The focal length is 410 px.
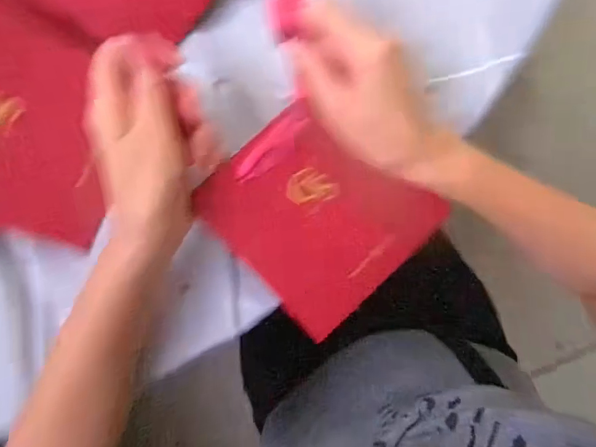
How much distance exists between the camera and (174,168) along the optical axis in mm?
246

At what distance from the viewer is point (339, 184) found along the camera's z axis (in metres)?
0.289

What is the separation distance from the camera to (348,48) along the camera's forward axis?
0.239 m

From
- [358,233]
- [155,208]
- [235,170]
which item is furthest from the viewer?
[358,233]

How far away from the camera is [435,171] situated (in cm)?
25.8

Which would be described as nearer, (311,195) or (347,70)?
(347,70)

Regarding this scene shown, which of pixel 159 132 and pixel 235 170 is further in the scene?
pixel 235 170

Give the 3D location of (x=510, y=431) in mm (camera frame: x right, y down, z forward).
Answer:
(136, 132, 256)

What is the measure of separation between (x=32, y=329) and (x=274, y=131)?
9.03 inches

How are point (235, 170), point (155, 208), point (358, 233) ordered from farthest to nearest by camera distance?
point (358, 233) > point (235, 170) > point (155, 208)

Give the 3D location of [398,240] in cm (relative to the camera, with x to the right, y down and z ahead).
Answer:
(7.5, 1.2, 29.9)

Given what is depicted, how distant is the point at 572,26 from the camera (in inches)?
63.09

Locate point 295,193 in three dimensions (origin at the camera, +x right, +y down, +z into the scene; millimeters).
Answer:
(-2, -21, 283)

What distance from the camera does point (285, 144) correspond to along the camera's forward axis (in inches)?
10.81

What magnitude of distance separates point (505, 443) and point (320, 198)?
0.646ft

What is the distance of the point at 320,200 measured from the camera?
0.946 ft

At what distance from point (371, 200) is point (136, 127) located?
16.1 centimetres

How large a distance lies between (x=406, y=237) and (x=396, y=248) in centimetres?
1.1

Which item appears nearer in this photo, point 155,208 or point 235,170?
point 155,208

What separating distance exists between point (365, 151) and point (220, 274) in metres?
0.138

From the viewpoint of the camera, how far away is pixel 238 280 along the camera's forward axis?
30.0 cm

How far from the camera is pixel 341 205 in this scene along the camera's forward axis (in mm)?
291

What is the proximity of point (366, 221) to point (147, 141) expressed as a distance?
15.5 cm
